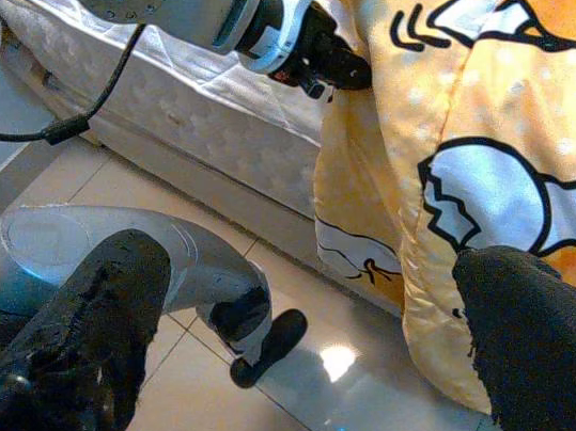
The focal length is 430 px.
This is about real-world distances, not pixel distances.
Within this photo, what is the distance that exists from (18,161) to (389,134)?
1.255 m

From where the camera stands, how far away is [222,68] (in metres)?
0.528

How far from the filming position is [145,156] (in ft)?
3.518

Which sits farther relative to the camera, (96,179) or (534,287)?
(96,179)

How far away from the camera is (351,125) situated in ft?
1.302

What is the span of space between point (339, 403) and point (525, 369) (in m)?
0.781

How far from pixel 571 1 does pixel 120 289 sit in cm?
36.1

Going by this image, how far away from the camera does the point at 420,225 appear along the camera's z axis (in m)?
0.360

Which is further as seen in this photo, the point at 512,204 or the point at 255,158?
the point at 255,158

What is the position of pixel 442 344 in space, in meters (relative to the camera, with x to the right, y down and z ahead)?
(0.162, 0.135, 0.455)

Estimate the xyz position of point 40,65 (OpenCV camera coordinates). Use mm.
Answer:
(-665, -402, 1147)

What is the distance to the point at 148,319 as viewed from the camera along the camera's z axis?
0.084 meters

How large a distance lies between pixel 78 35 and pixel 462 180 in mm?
722

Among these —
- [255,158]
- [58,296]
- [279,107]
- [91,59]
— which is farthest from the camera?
[91,59]

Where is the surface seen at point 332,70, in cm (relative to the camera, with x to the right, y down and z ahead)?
(3.4, -11.2, 33.7)

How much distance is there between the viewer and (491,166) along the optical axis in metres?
0.309

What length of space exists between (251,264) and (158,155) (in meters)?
0.525

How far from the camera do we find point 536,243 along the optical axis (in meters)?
0.318

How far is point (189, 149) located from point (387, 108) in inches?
22.23

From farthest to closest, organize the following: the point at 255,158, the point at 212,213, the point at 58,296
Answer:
1. the point at 212,213
2. the point at 255,158
3. the point at 58,296

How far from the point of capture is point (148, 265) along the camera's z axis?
9.2cm

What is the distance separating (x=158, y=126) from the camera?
836mm
